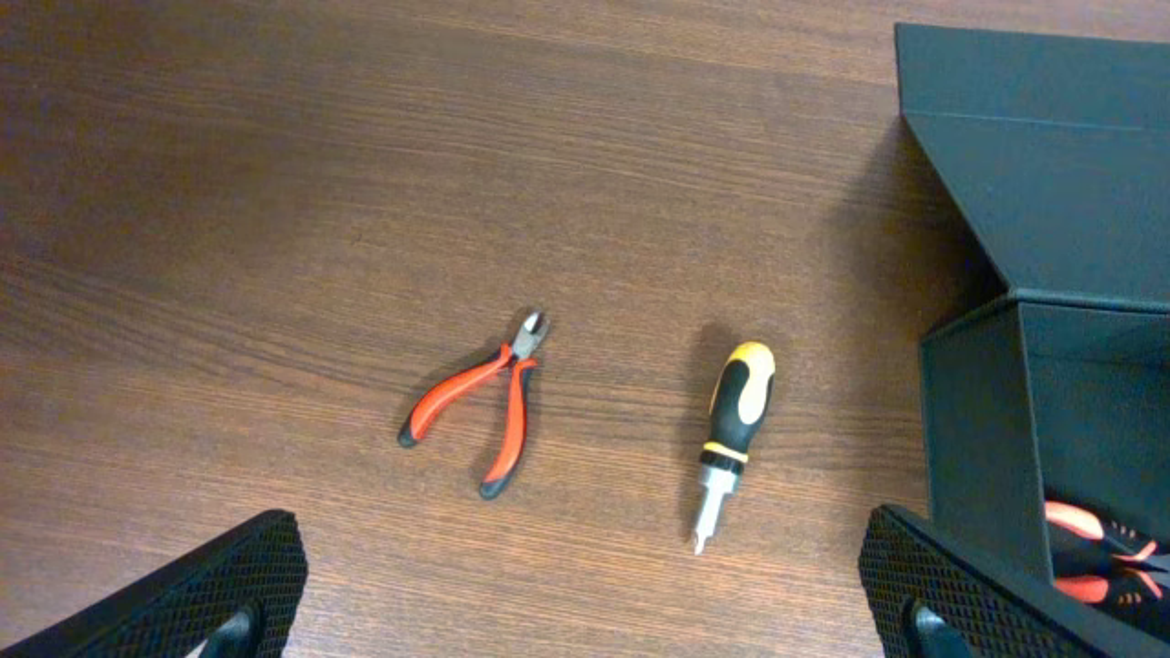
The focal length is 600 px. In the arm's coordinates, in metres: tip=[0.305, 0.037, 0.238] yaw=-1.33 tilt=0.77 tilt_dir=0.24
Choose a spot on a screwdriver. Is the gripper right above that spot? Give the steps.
Screwdriver: at (741, 399)
Spot straight below the gripper: (581, 525)
Gap right in the image ≈ 0.087 m
Gap up in the image ≈ 0.065 m
Image right, in the arm's axes = (cos(yaw), sin(yaw)) = (cos(-1.33), sin(-1.33)) = (0.238, -0.971)
Image up, in the arm's axes = (-sin(yaw), cos(yaw)) = (0.971, 0.238)
Move = gap right · image right + gap up · image up = 0.087 · (0.238, -0.971) + 0.065 · (0.971, 0.238) = (0.084, -0.069) m
Target = tip + move = (0.305, 0.037) + (0.084, -0.069) = (0.389, -0.032) m
Length of the move = √(0.084² + (-0.069)²) = 0.109 m
Lined up (within 0.02 m)? 0.109 ≥ 0.02, so no
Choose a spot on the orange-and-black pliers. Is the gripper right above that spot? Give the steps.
Orange-and-black pliers: at (514, 355)
Spot straight below the gripper: (581, 525)
Gap right in the image ≈ -0.039 m
Gap up in the image ≈ 0.095 m
Image right, in the arm's axes = (cos(yaw), sin(yaw)) = (cos(-1.33), sin(-1.33)) = (0.238, -0.971)
Image up, in the arm's axes = (-sin(yaw), cos(yaw)) = (0.971, 0.238)
Move = gap right · image right + gap up · image up = -0.039 · (0.238, -0.971) + 0.095 · (0.971, 0.238) = (0.083, 0.060) m
Target = tip + move = (0.305, 0.037) + (0.083, 0.060) = (0.388, 0.097) m
Length of the move = √(0.083² + 0.060²) = 0.102 m
Lined up (within 0.02 m)? 0.102 ≥ 0.02, so no
